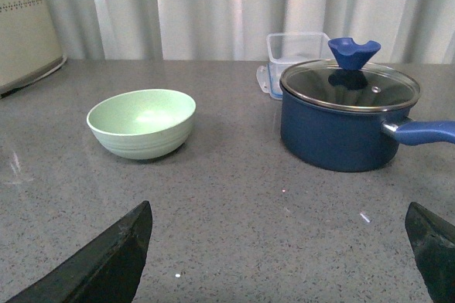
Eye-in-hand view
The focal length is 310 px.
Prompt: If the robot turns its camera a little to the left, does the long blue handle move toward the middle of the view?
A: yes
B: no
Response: B

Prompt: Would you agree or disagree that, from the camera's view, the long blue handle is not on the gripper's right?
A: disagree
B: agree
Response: A

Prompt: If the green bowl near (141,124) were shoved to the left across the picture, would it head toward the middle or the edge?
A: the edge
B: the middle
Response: A

